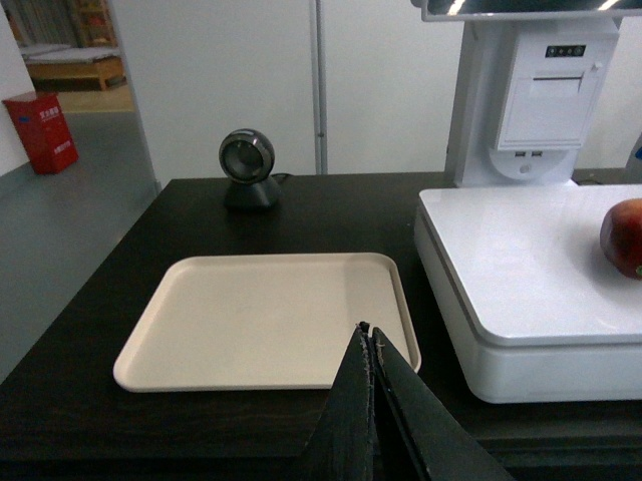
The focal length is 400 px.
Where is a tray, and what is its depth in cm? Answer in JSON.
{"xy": [228, 323], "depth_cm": 46.1}
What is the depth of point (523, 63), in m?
0.50
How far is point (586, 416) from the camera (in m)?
0.35
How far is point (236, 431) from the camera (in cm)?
34.9
